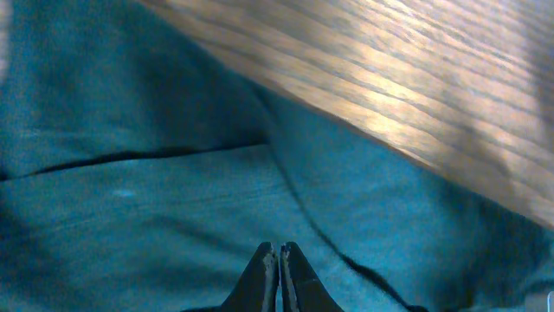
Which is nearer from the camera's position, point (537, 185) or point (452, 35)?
point (452, 35)

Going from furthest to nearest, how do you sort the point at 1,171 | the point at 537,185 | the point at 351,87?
1. the point at 537,185
2. the point at 351,87
3. the point at 1,171

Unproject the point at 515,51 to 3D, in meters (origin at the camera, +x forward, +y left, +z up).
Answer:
(0.188, -0.159, 0.071)

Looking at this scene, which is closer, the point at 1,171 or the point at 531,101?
the point at 1,171

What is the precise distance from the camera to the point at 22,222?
4.77 inches

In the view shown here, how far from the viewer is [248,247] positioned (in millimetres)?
153

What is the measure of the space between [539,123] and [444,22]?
0.11 metres

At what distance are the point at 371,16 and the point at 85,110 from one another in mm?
153

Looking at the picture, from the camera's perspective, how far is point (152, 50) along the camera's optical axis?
126 mm

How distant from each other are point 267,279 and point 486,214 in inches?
7.86

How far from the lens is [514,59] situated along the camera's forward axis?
18.9cm

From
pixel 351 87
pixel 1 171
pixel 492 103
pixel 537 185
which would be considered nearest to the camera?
pixel 1 171

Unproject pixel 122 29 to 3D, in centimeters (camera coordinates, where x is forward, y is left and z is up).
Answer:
(12.1, 6.8, 5.5)

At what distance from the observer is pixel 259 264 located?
7.4cm

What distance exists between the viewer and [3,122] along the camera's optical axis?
0.12 metres

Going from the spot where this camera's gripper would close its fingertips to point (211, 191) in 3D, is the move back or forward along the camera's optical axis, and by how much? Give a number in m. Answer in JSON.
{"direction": "forward", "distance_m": 0.046}

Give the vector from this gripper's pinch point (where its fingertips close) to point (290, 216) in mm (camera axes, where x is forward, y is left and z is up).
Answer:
(60, -7, 1)

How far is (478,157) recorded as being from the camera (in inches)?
7.68

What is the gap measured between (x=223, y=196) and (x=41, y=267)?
0.09 metres

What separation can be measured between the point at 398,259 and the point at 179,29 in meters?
0.18

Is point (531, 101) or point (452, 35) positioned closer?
point (452, 35)

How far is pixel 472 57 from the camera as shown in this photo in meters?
0.18

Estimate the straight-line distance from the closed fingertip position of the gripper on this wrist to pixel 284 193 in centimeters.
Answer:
5.9

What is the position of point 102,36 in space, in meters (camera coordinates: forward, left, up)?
(0.120, 0.076, 0.052)

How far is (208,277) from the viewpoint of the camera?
149mm

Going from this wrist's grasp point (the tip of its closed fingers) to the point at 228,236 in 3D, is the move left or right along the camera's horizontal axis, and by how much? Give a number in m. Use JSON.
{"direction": "left", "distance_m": 0.026}

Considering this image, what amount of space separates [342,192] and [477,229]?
0.370ft
